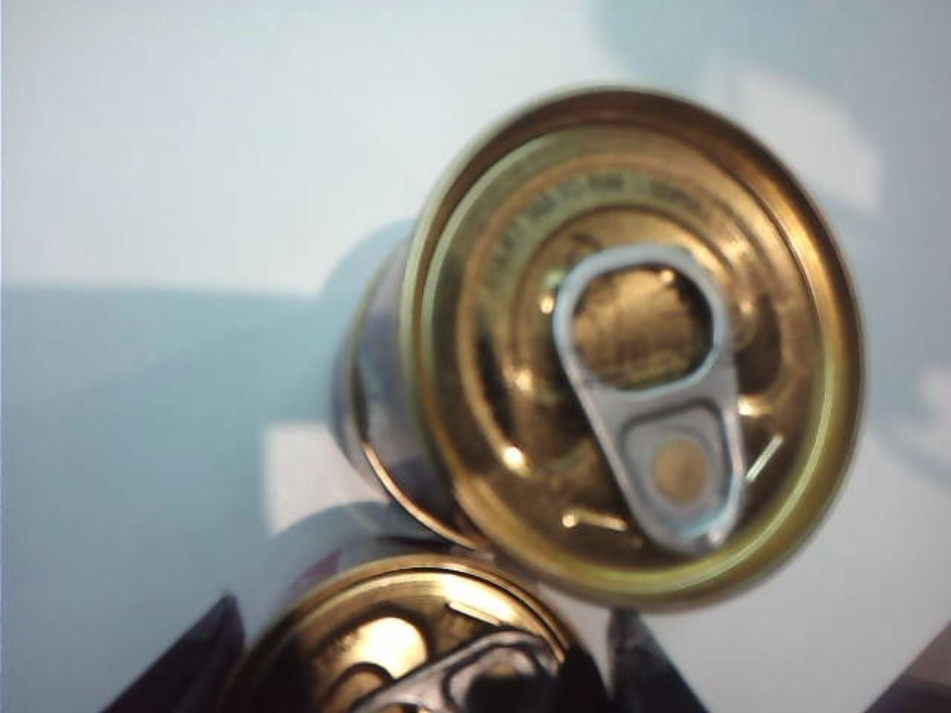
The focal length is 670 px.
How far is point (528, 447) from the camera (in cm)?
6.4
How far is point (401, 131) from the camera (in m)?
0.138
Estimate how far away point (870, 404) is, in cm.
16.6
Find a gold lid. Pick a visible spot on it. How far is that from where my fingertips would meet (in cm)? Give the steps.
Where the fingertips would meet: pixel (422, 628), depth ≈ 9.5 cm
Gold lid: pixel (599, 170), depth ≈ 7.0 cm
Ahead = object depth − fingertip depth = 7.0 − 9.5 = -2.5 cm
Right of the fingertips ≈ 2.1 cm
Down from the fingertips ≈ -5.8 cm
Distance = √(ahead² + right² + down²) = √((-2.5)² + 2.1² + (-5.8)²) = 6.7 cm
